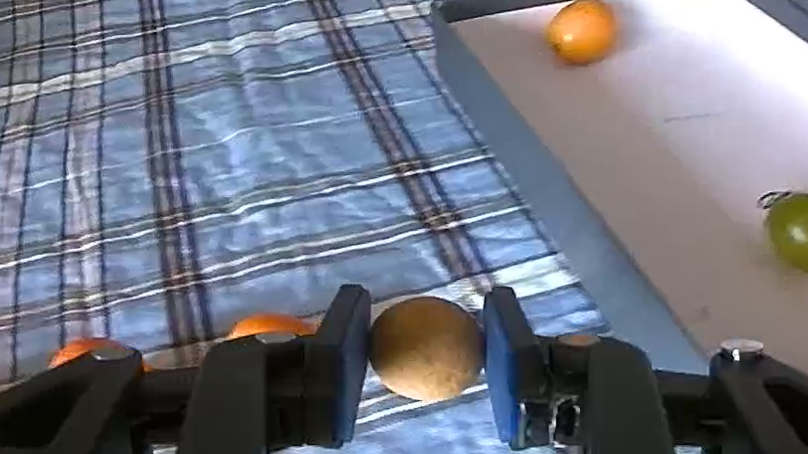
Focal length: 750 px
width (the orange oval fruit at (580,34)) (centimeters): 3.6
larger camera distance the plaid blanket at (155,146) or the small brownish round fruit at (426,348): plaid blanket
